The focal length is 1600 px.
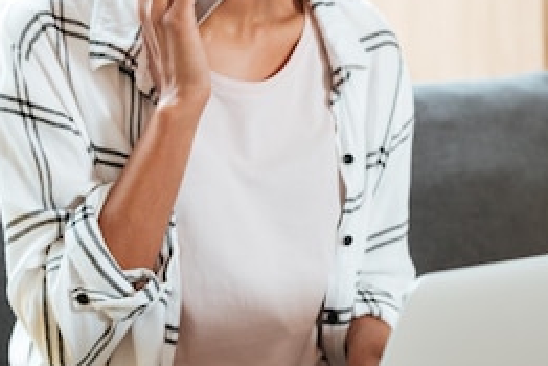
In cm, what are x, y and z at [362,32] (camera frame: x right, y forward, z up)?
(10, 176, 17)

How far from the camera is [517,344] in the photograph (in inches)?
46.4

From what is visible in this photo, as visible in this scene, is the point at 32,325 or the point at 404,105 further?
the point at 404,105

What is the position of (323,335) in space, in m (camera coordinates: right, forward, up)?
(0.05, 1.64, -0.16)

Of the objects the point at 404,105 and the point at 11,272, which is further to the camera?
the point at 404,105

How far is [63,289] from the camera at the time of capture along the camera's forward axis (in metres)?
1.41

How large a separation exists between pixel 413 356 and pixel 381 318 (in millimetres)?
556

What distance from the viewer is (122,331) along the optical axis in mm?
1451

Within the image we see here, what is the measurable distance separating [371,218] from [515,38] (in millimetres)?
1633

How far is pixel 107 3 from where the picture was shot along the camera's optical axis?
157 cm

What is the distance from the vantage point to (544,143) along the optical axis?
7.78 feet

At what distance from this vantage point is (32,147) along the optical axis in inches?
57.9

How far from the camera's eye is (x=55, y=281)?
1.42 metres

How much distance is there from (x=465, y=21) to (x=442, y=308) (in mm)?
2323

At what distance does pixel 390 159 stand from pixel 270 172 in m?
0.19

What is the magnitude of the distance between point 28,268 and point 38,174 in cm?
9

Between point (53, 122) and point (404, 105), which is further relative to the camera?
point (404, 105)

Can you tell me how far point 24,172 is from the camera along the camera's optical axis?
57.7 inches

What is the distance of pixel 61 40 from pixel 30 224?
20 cm

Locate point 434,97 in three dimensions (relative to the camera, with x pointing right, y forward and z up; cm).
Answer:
(23, 232, 12)

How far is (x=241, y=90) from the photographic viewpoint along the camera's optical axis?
1.61 m
